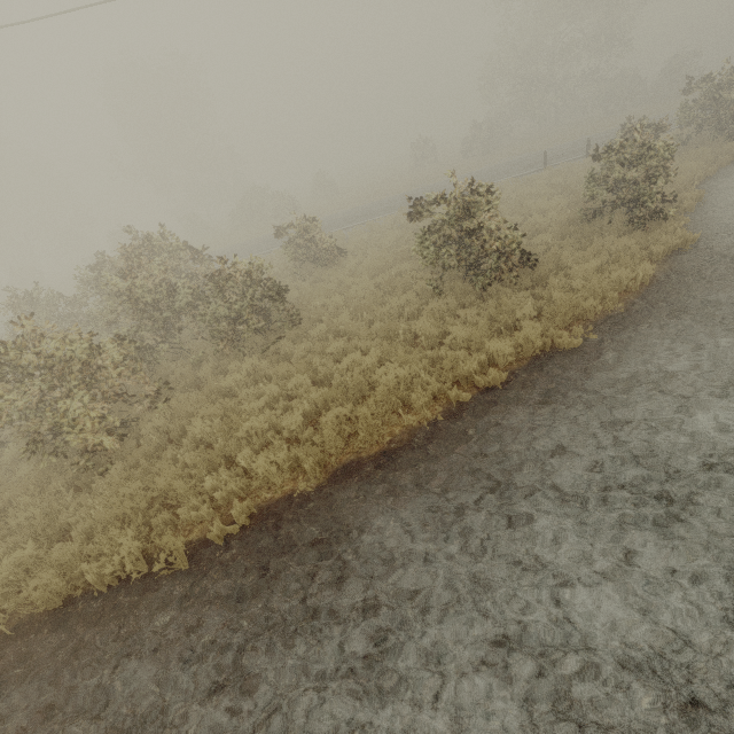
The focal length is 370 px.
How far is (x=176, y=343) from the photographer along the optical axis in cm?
1159

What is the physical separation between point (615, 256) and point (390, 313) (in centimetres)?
592

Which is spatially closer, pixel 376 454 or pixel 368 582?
pixel 368 582

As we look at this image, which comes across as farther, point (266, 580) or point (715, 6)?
point (715, 6)

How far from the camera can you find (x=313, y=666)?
383 cm

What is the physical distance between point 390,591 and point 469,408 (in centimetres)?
322

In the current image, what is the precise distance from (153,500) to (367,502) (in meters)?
4.03

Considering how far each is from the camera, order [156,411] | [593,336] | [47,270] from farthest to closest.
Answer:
[47,270] → [156,411] → [593,336]

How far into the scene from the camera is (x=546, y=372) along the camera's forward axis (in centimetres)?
670

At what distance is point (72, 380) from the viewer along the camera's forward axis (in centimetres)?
702

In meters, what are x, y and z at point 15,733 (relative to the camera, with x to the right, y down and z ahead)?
(-3.84, 4.01, 4.01)

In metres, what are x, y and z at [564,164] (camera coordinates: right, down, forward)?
(11.40, -11.66, 21.14)

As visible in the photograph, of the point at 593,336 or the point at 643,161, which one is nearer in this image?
the point at 593,336

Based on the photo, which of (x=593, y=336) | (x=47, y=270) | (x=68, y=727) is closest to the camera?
(x=68, y=727)

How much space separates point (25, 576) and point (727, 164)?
23301 millimetres

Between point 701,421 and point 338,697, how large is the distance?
570cm

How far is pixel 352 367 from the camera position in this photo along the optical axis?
25.6 feet

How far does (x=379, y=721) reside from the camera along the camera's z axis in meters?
3.36

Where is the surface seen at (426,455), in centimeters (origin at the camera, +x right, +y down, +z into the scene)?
(93, 140, 578)

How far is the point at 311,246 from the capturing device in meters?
14.5

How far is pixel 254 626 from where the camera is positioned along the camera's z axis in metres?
4.31
